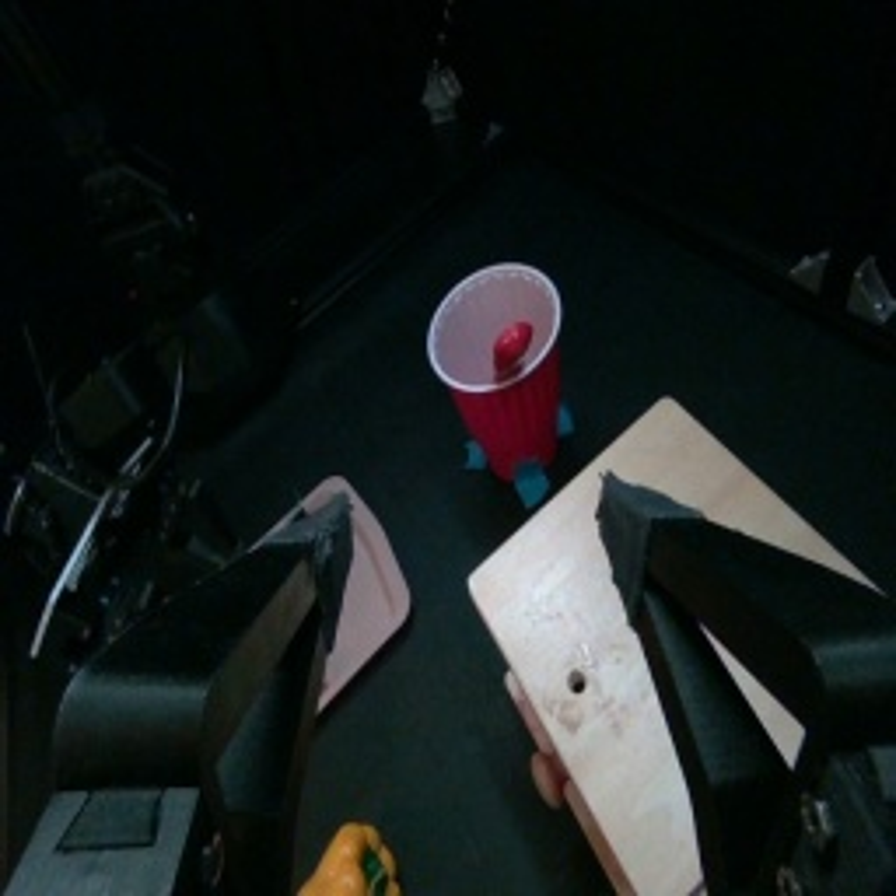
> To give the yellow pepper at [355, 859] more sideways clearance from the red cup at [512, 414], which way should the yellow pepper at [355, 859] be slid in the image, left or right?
Left.
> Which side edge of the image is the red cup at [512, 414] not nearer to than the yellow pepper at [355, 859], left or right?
Left.
